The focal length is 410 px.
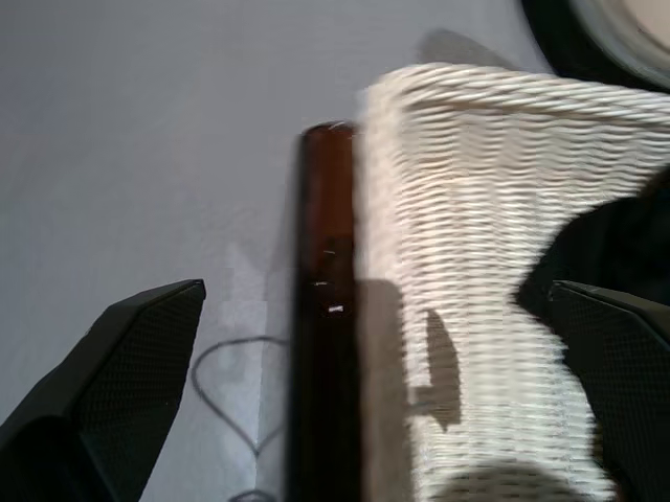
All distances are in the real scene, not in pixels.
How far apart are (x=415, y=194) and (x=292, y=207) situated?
0.231 feet

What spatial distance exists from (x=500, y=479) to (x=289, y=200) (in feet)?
0.598

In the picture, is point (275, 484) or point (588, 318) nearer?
point (588, 318)

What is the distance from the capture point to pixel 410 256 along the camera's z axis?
0.737 feet

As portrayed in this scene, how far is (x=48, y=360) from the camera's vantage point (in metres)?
0.205

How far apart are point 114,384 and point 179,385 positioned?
0.95 inches

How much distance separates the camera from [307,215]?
226 mm

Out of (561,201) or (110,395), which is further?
(561,201)

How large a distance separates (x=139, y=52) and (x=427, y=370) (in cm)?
26.3

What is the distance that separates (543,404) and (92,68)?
0.332 metres

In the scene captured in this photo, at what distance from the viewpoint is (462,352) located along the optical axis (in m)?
0.214

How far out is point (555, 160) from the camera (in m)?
0.233

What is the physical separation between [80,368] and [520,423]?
0.686ft

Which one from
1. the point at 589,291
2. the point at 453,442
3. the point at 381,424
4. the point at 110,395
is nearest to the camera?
the point at 110,395

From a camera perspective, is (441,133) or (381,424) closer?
(381,424)

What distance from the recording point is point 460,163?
234 mm

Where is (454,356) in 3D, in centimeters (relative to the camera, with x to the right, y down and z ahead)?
(6.4, 5.3, 21.3)

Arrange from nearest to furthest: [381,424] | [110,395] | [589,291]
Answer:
[110,395], [589,291], [381,424]

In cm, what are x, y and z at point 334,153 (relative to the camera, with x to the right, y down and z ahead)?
(0.1, -5.9, 23.8)

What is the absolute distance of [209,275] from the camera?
22.3 cm

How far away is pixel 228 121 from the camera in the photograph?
25.1 centimetres

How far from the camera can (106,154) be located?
24.0 cm

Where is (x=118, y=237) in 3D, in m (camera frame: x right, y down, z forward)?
(-0.118, -0.009, 0.226)
